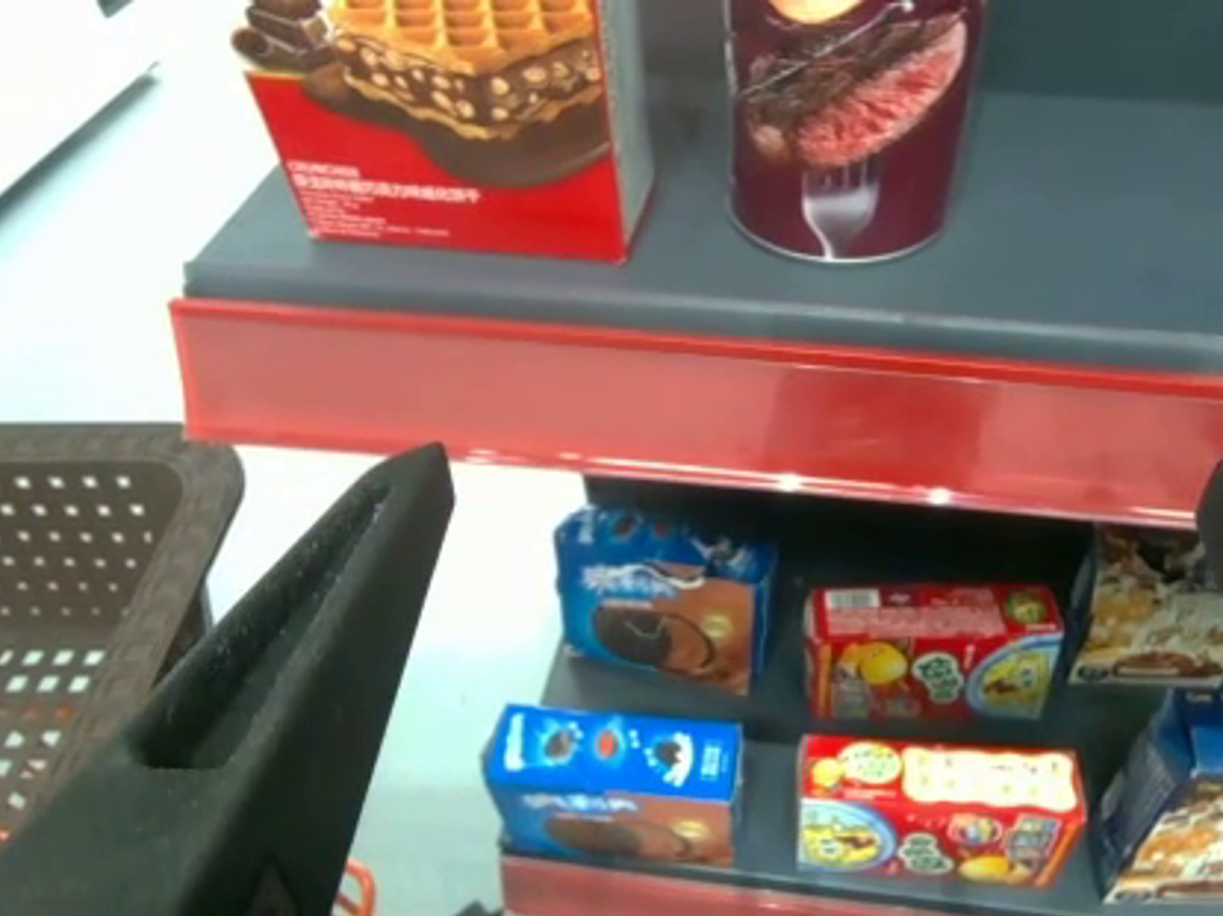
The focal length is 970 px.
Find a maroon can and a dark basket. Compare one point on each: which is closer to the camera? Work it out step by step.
Maroon can: at (850, 69), depth ≈ 23.2 cm
Dark basket: at (13, 543), depth ≈ 32.4 cm
Depths: 23.2 < 32.4
Answer: maroon can
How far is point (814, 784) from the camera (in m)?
0.510
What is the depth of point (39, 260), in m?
1.839
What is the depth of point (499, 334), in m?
0.260
